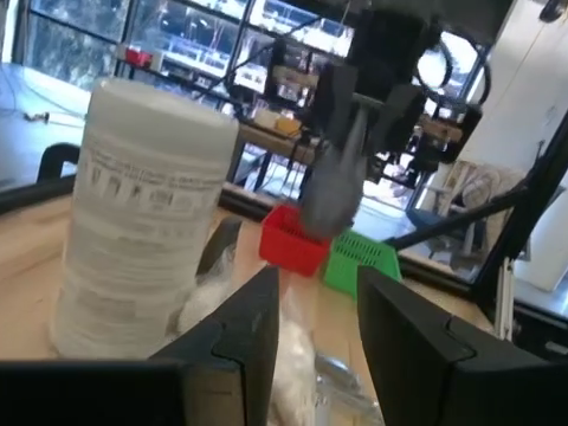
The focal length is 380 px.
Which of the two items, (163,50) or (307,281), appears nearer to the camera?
(307,281)

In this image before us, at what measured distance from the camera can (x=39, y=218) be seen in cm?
48.5

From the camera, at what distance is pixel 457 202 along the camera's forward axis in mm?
3036

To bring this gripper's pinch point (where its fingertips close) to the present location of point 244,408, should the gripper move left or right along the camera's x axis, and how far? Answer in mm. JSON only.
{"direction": "left", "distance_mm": 17}

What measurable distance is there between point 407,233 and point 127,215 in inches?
23.02

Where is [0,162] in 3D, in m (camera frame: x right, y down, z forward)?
(-1.959, -0.347, 2.652)

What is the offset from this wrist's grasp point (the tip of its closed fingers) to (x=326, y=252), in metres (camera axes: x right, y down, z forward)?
(0.051, 0.039, 0.462)

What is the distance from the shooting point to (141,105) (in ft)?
0.791

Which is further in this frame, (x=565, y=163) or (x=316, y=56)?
(x=565, y=163)

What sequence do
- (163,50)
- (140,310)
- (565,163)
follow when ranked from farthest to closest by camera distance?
1. (163,50)
2. (565,163)
3. (140,310)

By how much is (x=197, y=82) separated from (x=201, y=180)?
4451 mm

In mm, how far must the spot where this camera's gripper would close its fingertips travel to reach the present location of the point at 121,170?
188

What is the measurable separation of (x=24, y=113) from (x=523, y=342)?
4.500 meters

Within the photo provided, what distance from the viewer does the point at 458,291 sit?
0.736 metres

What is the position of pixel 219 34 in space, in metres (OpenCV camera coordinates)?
(-0.709, -1.960, 4.232)

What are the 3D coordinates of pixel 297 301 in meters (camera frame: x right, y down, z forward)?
(0.018, 0.118, 0.514)

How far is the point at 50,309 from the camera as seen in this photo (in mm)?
345

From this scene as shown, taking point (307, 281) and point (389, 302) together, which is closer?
point (389, 302)

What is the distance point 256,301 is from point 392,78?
0.974 ft

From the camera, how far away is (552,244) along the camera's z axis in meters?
4.040

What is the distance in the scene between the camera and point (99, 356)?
292mm

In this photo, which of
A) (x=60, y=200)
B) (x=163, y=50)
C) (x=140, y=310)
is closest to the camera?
(x=140, y=310)

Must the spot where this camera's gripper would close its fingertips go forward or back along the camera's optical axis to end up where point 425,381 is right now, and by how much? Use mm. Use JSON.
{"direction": "back", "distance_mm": 44}

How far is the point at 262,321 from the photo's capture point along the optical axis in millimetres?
71

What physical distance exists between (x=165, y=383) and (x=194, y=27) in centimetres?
480.0

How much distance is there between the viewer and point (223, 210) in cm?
75.2

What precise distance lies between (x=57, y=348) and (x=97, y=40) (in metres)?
5.083
